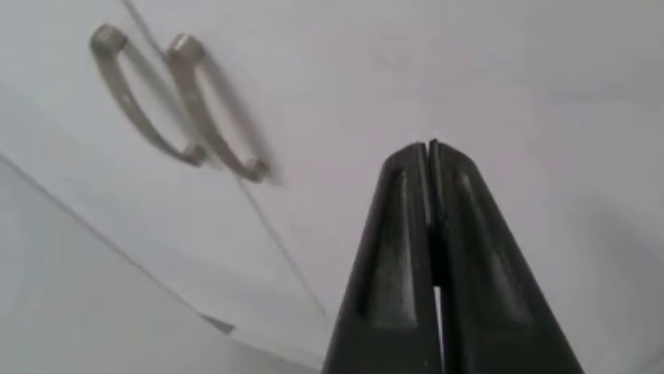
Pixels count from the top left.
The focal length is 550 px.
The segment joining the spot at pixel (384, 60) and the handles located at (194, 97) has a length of 10.4 centimeters.
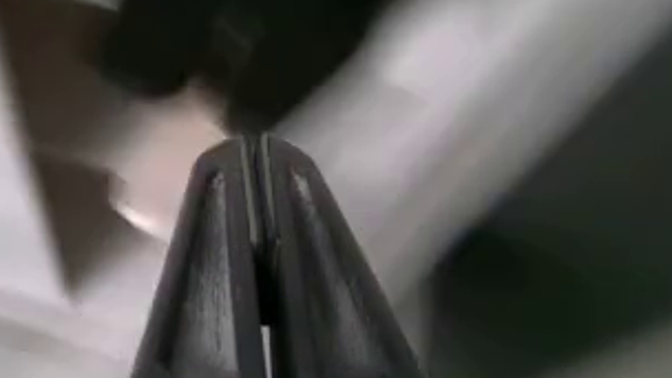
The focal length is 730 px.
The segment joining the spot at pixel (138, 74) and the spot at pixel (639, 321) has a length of 39.4 centimeters.
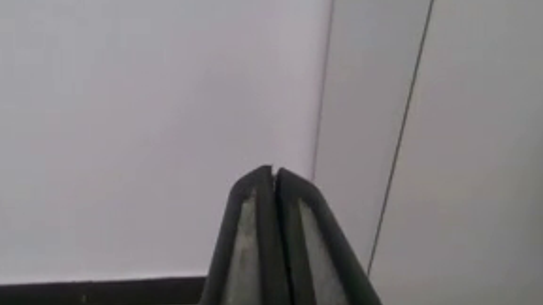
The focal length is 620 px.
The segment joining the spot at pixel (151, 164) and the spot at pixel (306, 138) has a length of 25.9 centimeters.
